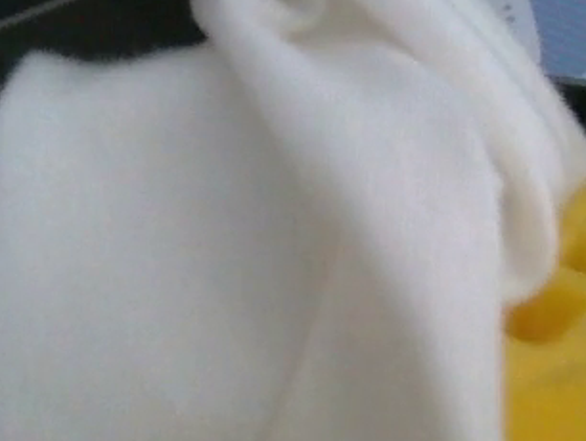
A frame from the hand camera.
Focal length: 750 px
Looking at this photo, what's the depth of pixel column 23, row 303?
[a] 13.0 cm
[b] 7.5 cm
[b]
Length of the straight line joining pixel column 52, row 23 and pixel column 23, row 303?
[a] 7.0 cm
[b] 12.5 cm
[a]
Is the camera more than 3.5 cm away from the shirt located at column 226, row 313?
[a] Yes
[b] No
[a]
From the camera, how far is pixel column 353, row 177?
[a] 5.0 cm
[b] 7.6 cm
[b]
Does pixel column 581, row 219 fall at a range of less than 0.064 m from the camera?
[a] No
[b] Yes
[a]
